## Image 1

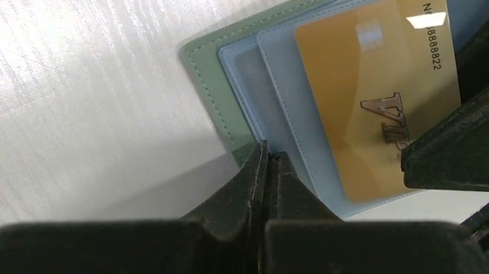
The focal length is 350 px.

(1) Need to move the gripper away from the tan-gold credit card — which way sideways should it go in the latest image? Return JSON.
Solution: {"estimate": "left"}
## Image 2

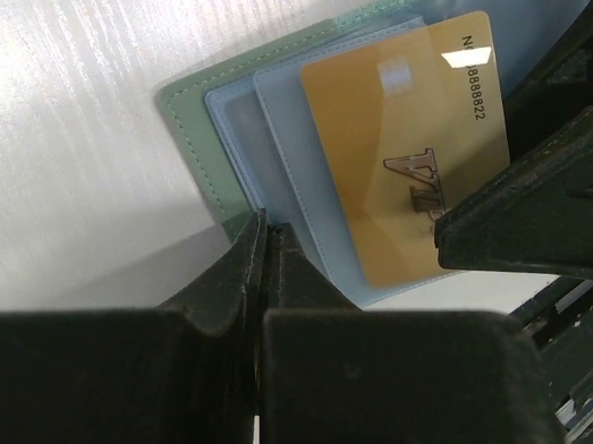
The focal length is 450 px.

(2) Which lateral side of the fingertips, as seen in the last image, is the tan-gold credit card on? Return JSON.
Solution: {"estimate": "right"}
